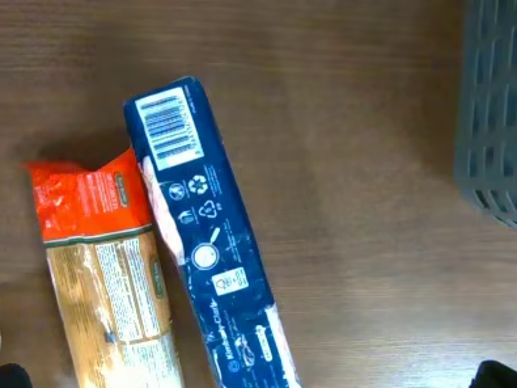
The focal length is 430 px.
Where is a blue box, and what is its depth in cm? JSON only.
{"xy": [172, 123], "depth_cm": 26.7}
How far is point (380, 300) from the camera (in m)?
0.37
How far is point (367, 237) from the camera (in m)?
0.36
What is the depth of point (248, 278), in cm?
28.3
